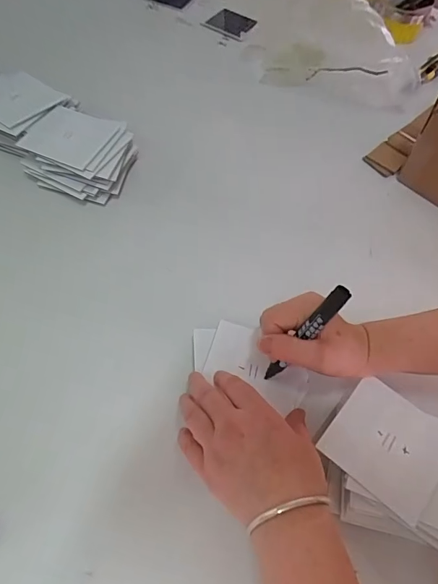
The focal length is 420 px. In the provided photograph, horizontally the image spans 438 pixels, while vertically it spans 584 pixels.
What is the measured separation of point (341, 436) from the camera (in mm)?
348

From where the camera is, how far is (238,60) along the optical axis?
713mm

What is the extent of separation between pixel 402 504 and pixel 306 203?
0.389 meters

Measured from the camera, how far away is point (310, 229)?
57.0 centimetres

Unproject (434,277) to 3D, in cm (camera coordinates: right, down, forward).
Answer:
(28.0, -1.9, 54.0)

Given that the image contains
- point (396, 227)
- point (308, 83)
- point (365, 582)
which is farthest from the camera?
point (308, 83)

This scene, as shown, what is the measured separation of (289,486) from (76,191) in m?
0.403

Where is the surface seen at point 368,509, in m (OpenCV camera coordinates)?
(0.120, 0.174, 0.332)

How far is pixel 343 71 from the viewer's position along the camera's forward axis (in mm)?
668

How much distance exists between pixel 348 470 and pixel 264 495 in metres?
0.091

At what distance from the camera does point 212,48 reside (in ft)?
2.715

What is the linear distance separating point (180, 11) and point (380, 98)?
1.401 feet

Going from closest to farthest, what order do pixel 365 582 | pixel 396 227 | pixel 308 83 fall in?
pixel 365 582 < pixel 396 227 < pixel 308 83

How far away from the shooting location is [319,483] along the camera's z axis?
28.7 cm

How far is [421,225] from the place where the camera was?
560 mm

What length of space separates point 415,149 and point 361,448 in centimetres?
40.0

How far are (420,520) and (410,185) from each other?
0.436m

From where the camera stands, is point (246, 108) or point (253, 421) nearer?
point (253, 421)

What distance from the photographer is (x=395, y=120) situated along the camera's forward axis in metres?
0.697

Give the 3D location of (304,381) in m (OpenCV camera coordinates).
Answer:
(0.081, 0.085, 0.395)

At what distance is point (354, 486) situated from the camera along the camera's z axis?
32.8cm

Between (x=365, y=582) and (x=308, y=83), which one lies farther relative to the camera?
(x=308, y=83)
